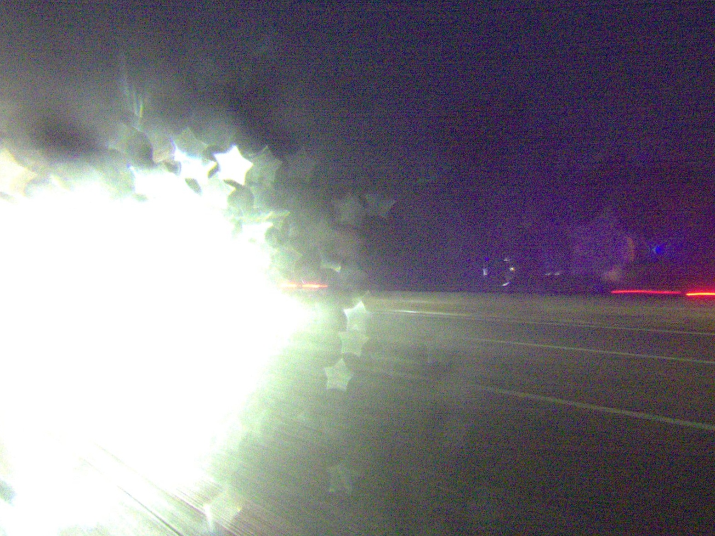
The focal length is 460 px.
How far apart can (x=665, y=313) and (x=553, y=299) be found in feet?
9.52

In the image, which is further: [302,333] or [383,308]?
[383,308]

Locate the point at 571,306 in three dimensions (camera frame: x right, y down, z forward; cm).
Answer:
(627, 109, 1318)

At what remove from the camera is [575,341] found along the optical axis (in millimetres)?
9457

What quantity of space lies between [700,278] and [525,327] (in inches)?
476

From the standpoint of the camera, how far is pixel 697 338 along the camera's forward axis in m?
9.33

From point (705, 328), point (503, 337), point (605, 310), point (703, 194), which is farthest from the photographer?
point (703, 194)

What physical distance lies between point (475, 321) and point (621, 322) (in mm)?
3886

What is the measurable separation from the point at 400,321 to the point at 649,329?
6618 millimetres

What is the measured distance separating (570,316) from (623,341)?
3.91 m

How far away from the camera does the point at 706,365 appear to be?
697 cm

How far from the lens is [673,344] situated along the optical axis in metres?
8.65

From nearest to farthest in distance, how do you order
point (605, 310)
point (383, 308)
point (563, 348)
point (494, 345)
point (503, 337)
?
point (563, 348) → point (494, 345) → point (503, 337) → point (605, 310) → point (383, 308)

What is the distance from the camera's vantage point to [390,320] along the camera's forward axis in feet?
48.2

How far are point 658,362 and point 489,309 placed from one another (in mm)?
7750

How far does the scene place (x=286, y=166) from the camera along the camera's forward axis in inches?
96.9

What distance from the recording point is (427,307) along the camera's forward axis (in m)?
16.7

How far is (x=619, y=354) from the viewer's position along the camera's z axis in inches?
309

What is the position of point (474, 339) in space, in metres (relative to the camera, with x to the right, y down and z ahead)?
(2.59, 1.52, 10.00)

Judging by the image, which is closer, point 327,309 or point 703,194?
point 327,309

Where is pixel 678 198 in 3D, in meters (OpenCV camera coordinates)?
(35.79, -7.60, 49.89)

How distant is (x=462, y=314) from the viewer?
1554cm

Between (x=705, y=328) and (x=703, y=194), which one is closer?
(x=705, y=328)
